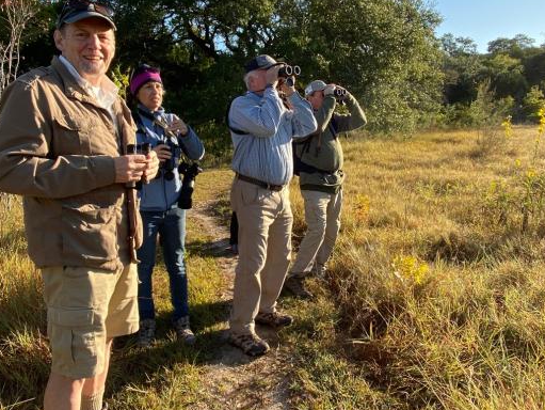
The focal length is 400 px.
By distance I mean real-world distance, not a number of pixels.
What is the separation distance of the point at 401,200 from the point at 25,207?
571 cm

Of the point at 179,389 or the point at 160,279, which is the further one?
the point at 160,279

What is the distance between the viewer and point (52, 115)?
4.93ft

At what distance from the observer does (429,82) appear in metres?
16.0

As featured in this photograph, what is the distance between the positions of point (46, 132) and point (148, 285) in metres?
1.78

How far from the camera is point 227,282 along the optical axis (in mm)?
4110

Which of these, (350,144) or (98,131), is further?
(350,144)

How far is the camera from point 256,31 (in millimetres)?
13263

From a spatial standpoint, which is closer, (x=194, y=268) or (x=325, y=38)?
(x=194, y=268)

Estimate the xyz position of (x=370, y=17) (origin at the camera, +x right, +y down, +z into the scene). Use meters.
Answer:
(3.07, -5.92, 11.89)

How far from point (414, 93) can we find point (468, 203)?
10015 millimetres

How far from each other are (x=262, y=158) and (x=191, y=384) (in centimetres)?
151

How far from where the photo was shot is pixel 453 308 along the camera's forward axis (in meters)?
3.10

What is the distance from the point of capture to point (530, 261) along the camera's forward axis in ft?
12.9

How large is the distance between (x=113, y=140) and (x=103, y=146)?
0.08 m

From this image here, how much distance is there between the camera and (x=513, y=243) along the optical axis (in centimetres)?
425

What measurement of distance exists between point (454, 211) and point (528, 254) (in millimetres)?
1673

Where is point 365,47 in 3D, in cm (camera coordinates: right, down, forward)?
(305, -524, 1257)

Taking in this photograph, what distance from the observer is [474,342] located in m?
2.70

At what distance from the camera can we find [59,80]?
159cm

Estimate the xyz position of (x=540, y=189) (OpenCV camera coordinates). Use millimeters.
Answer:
(4025, -279, 5991)

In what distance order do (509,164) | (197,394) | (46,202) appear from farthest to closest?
(509,164)
(197,394)
(46,202)

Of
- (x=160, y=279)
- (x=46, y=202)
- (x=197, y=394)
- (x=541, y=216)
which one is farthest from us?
(x=541, y=216)
